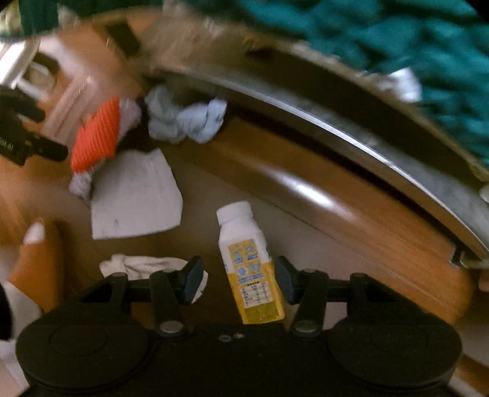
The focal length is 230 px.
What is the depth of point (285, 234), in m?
0.260
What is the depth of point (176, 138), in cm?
29.0
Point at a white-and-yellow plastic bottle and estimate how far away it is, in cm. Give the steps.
Pixel: (248, 268)
Opposite edges: (226, 270), (271, 257)
Size in pixels = √((271 - 226)² + (270 - 257)²) = 47 px
Real size ≈ 4.3 cm
Depth = focal length × real size / size in pixels = 230 × 4.3 / 47 = 21.0 cm
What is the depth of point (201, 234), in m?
0.271
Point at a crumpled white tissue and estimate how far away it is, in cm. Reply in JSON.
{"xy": [143, 266], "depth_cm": 26.5}
